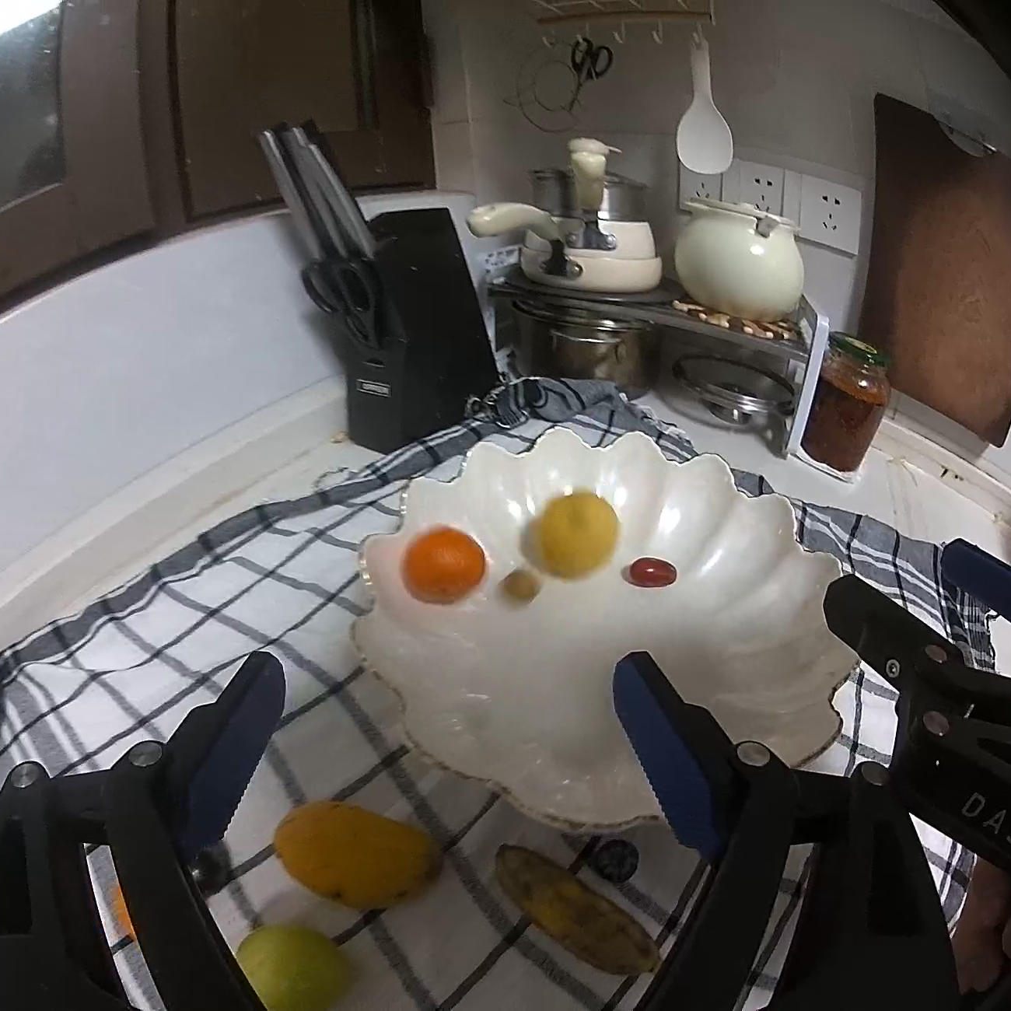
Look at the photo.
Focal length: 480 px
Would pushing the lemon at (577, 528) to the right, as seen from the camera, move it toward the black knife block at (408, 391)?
no
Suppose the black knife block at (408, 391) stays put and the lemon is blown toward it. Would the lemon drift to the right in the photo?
no
